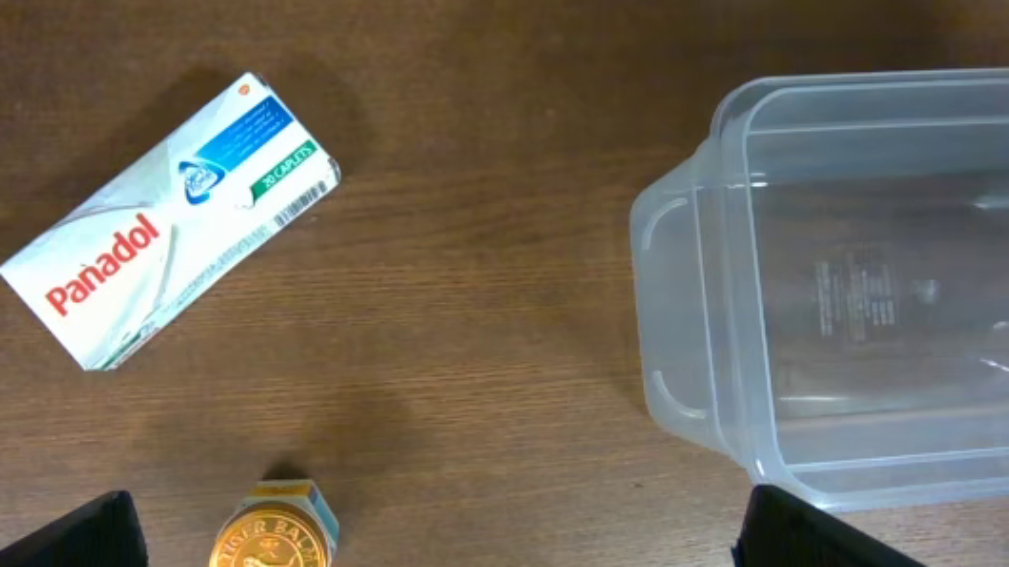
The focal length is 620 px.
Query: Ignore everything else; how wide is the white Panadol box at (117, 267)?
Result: Just about 5.2 cm.
